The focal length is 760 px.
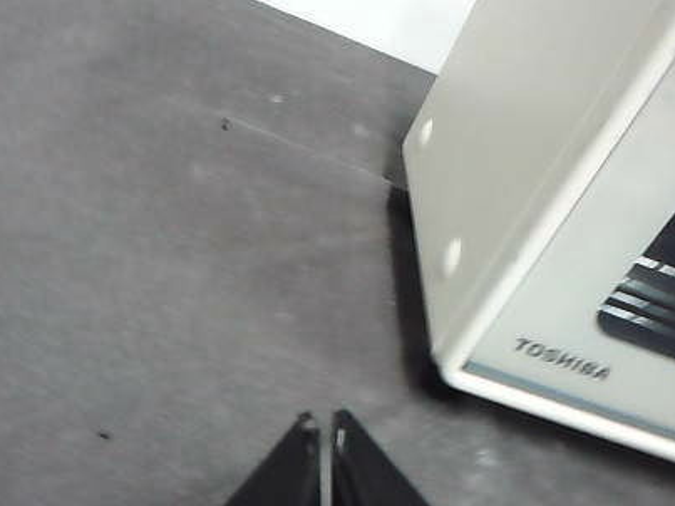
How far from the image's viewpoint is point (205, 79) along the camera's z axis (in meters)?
0.505

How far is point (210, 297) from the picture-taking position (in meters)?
0.328

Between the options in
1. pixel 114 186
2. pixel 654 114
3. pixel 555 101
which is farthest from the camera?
pixel 114 186

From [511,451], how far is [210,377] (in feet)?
0.439

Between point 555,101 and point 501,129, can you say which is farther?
point 501,129

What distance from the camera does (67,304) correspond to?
0.956ft

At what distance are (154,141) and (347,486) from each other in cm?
34.9

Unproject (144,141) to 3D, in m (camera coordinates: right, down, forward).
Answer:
(-0.104, -0.060, 0.410)

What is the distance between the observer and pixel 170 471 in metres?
0.250

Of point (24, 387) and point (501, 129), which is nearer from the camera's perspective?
point (24, 387)

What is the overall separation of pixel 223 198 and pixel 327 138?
0.132 meters

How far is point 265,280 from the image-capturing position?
354 mm

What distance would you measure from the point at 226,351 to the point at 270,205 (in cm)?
12.3

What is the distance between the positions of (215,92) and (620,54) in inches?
12.01

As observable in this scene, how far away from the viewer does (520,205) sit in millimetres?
279

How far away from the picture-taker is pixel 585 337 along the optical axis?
28.6cm

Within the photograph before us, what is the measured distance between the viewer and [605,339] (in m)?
0.287

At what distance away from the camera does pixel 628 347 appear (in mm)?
290

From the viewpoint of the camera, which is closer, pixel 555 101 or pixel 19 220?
pixel 555 101

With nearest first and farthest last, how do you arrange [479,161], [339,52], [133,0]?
[479,161] < [133,0] < [339,52]

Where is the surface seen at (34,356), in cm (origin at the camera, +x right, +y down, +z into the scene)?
(-10.6, 3.6, 26.6)

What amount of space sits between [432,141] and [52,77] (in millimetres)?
215

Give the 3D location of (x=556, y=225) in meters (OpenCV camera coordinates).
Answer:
(0.074, -0.009, 0.258)
